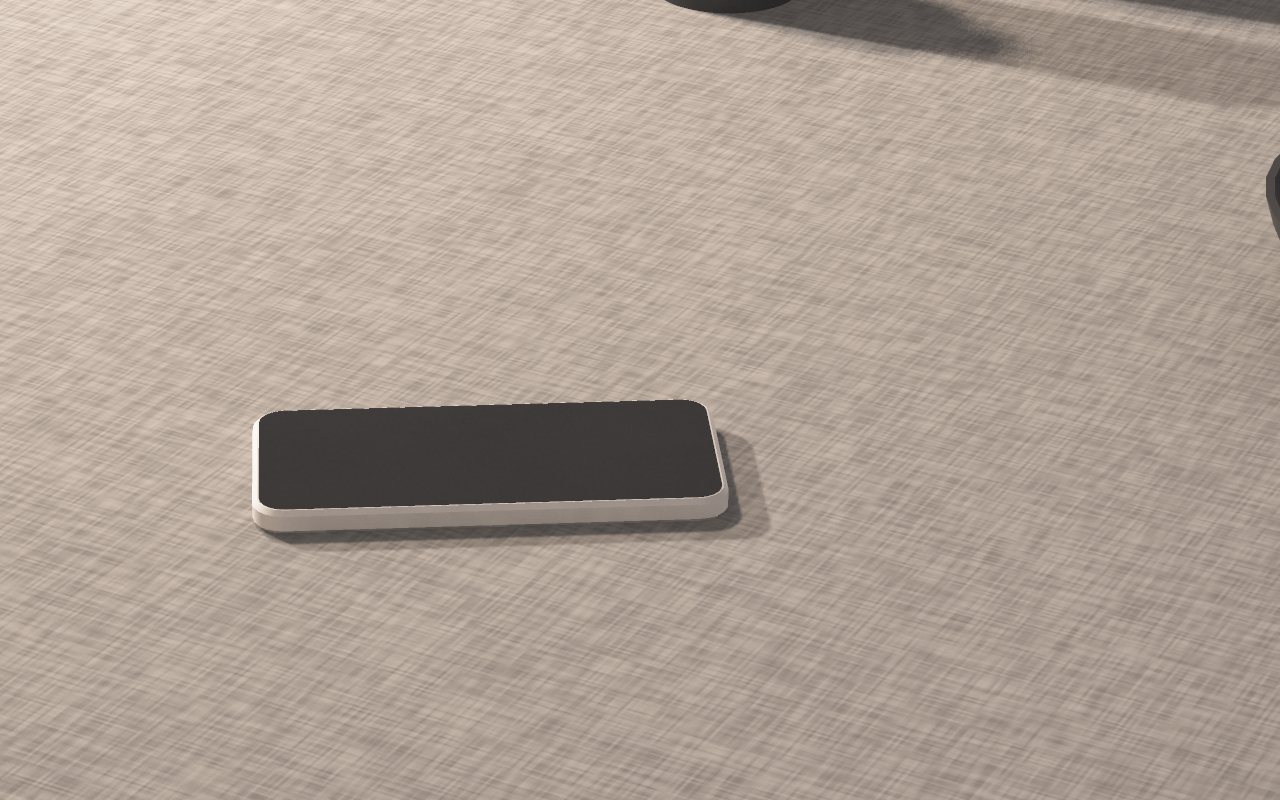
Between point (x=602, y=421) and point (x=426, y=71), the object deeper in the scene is point (x=426, y=71).
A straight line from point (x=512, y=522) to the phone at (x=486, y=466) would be 0.03 metres long.
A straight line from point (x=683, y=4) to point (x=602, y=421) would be 0.39 metres long.
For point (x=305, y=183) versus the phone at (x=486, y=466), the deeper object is point (x=305, y=183).
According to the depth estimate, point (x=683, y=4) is 1.65 metres from the camera.
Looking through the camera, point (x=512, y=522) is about 1.25 metres away.
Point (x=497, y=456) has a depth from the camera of 1.28 metres.
